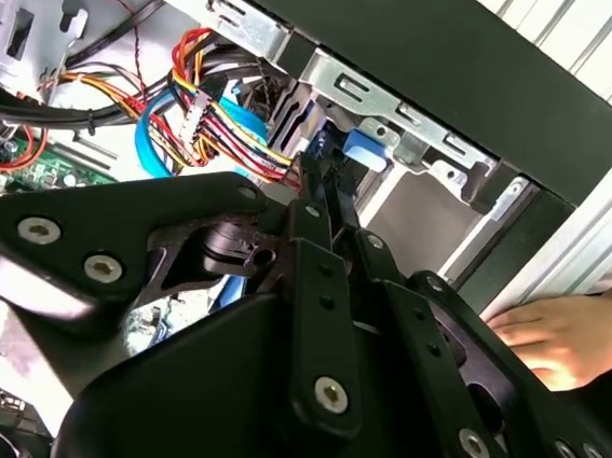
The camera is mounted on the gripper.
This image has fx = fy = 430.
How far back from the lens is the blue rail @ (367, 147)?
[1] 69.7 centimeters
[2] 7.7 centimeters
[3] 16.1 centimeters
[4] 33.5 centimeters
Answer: [3]
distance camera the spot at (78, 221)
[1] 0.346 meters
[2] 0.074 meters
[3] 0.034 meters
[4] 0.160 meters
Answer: [2]
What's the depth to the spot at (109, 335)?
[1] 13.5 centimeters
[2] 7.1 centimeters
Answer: [2]
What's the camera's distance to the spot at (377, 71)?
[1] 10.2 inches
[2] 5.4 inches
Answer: [2]
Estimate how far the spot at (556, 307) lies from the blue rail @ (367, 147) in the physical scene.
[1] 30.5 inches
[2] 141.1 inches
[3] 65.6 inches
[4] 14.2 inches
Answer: [4]
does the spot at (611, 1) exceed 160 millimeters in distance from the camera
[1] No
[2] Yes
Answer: [2]
